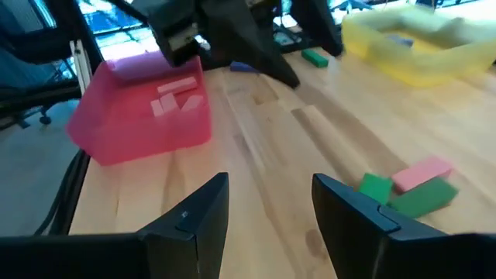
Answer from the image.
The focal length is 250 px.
How far are the fingers' ends from the pink block at pixel x=431, y=167, in millimetres?
263
Am I to the right of the green block at pixel x=429, y=197, meaning I should slide left? (Y/N)
N.
How much more forward travel do the fingers need to be level with the green block at pixel x=429, y=197, in millimetres?
125
